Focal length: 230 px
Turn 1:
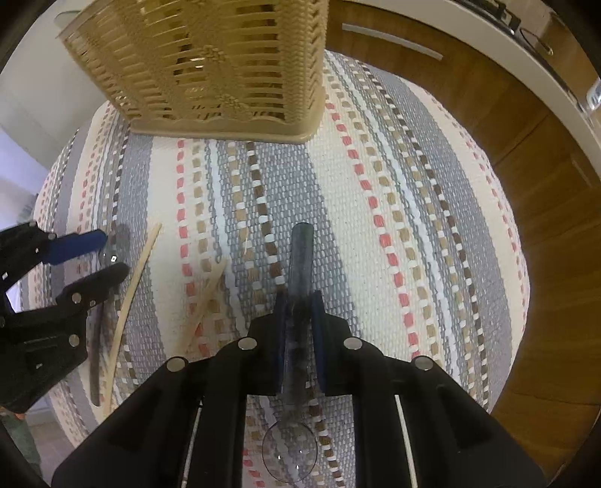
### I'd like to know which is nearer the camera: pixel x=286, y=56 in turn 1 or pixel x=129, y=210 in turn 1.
pixel x=286, y=56 in turn 1

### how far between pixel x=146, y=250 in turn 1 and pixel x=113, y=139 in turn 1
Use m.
0.150

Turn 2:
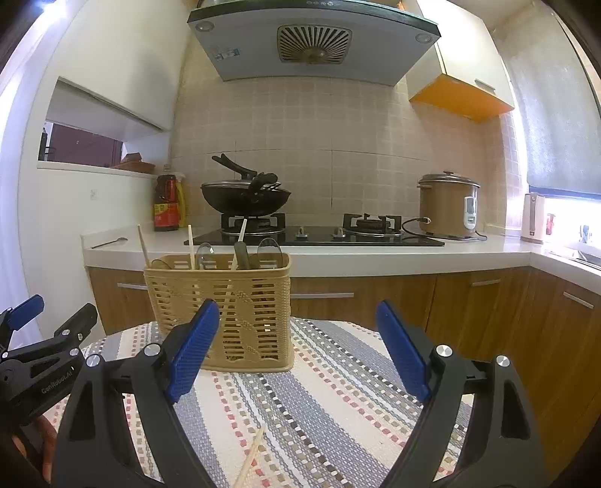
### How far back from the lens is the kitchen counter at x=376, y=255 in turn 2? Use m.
0.473

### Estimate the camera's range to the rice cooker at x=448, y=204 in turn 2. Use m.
0.726

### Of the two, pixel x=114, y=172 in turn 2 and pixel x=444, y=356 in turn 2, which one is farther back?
pixel x=114, y=172 in turn 2

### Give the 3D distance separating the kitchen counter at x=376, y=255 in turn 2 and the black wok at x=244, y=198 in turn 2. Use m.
0.395

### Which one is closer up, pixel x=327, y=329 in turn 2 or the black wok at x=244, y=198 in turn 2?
pixel x=327, y=329 in turn 2

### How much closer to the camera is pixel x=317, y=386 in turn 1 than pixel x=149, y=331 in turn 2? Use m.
0.211

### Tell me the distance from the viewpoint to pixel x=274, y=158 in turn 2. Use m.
1.004

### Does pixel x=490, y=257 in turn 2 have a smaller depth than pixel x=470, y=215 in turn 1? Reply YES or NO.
NO.

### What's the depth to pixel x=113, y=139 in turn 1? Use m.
0.167

